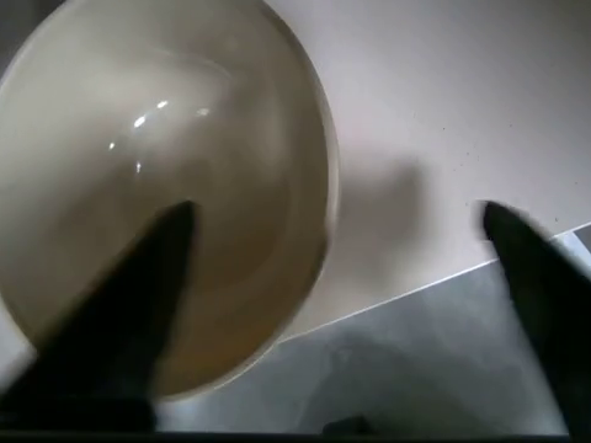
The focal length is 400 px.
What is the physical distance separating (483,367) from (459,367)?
0.031 m

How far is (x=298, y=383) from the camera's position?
2.076ft

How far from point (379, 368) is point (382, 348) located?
0.030m

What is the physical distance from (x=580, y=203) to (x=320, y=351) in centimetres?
51.5

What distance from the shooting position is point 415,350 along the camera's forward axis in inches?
22.72

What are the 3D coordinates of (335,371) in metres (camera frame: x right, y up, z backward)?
(0.061, -0.230, -0.614)

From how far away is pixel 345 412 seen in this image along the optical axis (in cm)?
60.8

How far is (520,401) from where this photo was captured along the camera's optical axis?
1.742ft

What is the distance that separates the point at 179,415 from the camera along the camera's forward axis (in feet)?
2.326

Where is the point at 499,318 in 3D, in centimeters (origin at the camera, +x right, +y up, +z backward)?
(28.0, -13.3, -54.2)

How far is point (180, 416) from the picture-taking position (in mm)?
704

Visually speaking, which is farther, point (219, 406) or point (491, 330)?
point (219, 406)

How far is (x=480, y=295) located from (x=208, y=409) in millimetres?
478

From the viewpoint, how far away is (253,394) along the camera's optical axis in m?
0.658

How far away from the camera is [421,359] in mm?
574

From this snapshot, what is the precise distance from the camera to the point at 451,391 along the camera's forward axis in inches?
22.08

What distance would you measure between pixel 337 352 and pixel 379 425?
128 mm

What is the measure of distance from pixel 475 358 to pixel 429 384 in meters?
0.077

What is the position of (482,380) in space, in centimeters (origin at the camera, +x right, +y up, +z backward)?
(25.9, -22.2, -54.7)
